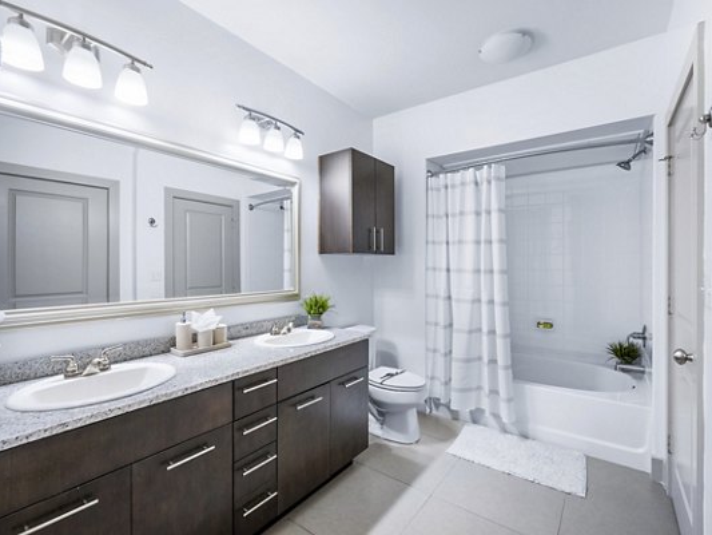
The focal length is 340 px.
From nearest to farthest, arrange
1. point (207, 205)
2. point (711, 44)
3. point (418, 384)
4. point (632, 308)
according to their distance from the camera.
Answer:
point (711, 44) < point (207, 205) < point (418, 384) < point (632, 308)

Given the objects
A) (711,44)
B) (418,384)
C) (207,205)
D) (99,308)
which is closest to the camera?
(711,44)

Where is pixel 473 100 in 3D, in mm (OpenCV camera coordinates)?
(935, -1322, 2716)

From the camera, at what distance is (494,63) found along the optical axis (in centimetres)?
233

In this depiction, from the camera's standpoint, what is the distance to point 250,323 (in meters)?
2.12

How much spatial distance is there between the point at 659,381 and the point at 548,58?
216cm

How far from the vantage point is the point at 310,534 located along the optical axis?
162cm

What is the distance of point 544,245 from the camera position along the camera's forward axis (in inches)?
134

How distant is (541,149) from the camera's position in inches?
104

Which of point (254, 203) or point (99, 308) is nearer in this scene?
point (99, 308)

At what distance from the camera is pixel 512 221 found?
11.6 ft

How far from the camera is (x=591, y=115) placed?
89.2 inches

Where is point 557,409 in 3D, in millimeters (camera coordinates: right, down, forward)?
(1417, 999, 2403)

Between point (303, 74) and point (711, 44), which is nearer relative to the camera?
point (711, 44)

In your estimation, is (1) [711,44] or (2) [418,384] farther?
(2) [418,384]

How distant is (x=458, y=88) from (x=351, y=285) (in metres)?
1.80

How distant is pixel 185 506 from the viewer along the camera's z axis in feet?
4.10

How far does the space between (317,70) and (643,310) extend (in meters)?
3.27

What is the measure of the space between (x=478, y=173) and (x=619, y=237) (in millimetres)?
1515

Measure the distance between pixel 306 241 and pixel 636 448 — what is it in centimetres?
255

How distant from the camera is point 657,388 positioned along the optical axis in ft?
6.70

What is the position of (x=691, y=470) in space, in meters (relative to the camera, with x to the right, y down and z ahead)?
(1.45, 0.88, 1.48)

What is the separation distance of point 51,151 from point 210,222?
2.36 feet
